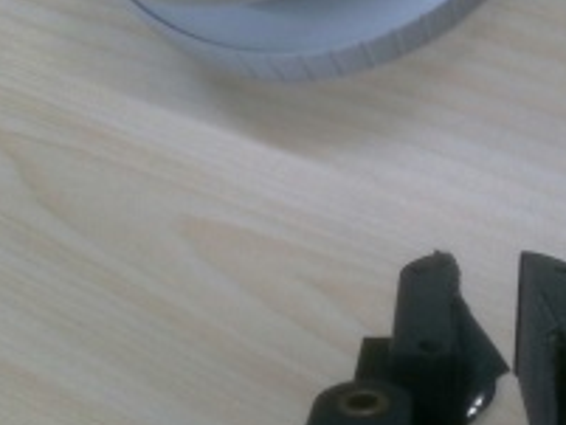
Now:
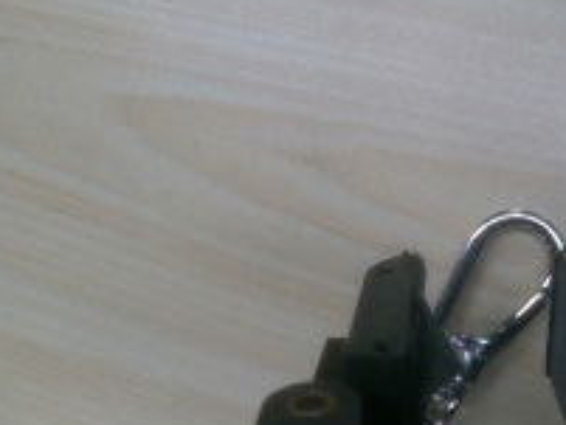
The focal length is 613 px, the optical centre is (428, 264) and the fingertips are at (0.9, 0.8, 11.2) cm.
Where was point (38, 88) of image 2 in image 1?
[121, 199]
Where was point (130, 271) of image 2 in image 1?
[164, 348]
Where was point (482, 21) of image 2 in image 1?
[456, 209]
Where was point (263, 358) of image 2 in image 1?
out of view
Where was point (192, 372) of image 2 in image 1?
out of view
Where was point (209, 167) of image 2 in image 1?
[242, 279]
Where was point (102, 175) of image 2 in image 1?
[157, 271]
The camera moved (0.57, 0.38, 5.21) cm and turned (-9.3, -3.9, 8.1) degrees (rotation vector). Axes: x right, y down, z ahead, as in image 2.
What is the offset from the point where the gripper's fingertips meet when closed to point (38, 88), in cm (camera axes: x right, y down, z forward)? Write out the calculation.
Same point in image 1: (121, 199)
Lens distortion: small
Corrected for the turn = (121, 199) rotated by (9.3, 3.9, -8.1) degrees = (152, 141)
Disparity in x = 152 - 38 = 114 px
Pixels from centre = 152 - 428 = -276 px
Depth = (focal length * move right - pixels from centre * move ahead) / disparity = (613 * 0.57 - (-276) * 5.21) / 114 = (349.41 - (-1437.96)) / 114 = 1787.37 / 114 = 15.7 cm
Right of the camera = (x - centre x) * depth / focal length = (38 - 428) * 15.7 / 613 = -10.0 cm
Down from the camera = (y - centre y) * depth / focal length = (88 - 264) * 15.7 / 613 = -4.5 cm
Offset = (right, down, depth) - fingertips = (-10.0, -4.5, 15.7) - (0.9, 0.8, 11.2) = (-10.9, -5.3, 4.5) cm
Between the fingers? no
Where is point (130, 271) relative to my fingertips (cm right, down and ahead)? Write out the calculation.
Same point in image 1: (164, 348)
Lens distortion: small
Corrected for the turn = (164, 348) rotated by (9.3, 3.9, -8.1) degrees = (222, 279)
Disparity in x = 222 - 130 = 92 px
Pixels from centre = 222 - 428 = -206 px
Depth = (focal length * move right - pixels from centre * move ahead) / disparity = (613 * 0.57 - (-206) * 5.21) / 92 = (349.41 - (-1073.26)) / 92 = 1422.67 / 92 = 15.5 cm
Right of the camera = (x - centre x) * depth / focal length = (130 - 428) * 15.5 / 613 = -7.5 cm
Down from the camera = (y - centre y) * depth / focal length = (271 - 264) * 15.5 / 613 = 0.2 cm
Offset = (right, down, depth) - fingertips = (-7.5, 0.2, 15.5) - (0.9, 0.8, 11.2) = (-8.4, -0.6, 4.3) cm
Between the fingers? no
